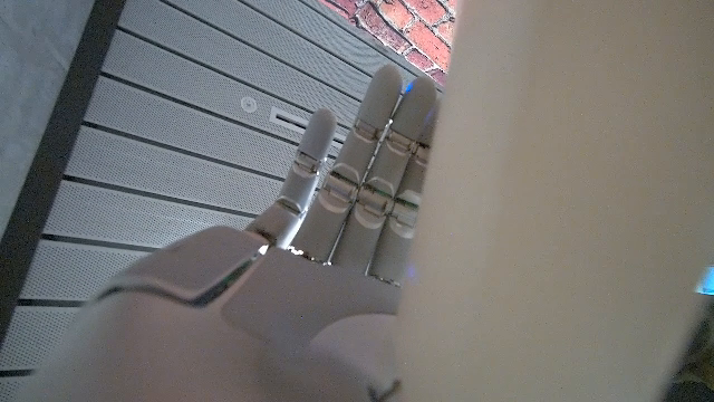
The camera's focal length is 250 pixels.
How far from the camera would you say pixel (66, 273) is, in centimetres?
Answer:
82.1 centimetres
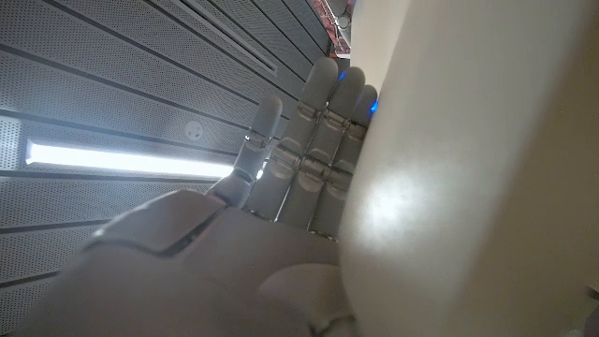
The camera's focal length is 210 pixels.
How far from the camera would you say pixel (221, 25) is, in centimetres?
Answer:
113.8 centimetres
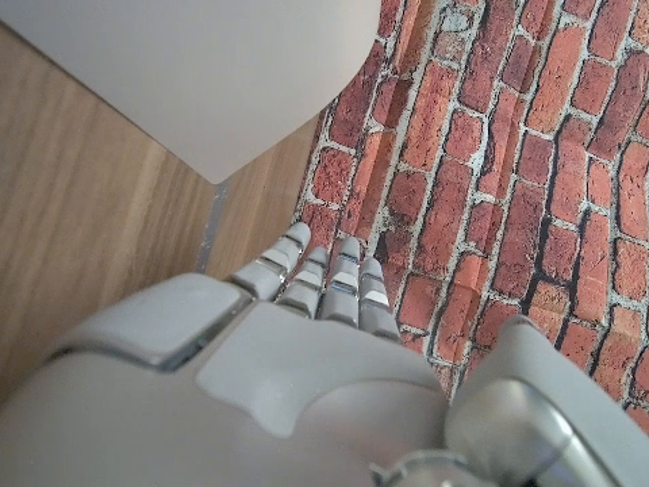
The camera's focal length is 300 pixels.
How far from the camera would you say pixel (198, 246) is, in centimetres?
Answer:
24.1 centimetres
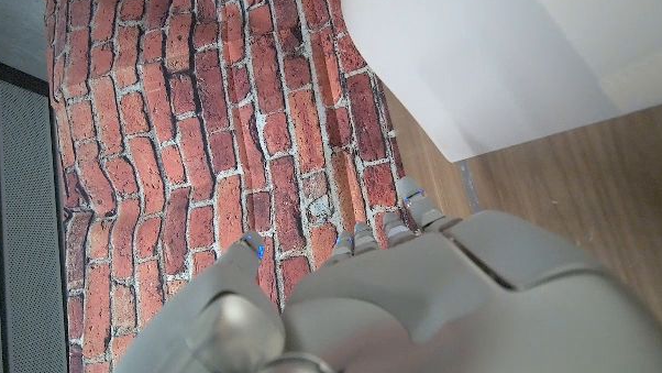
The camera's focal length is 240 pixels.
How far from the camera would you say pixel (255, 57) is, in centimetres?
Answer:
58.6 centimetres
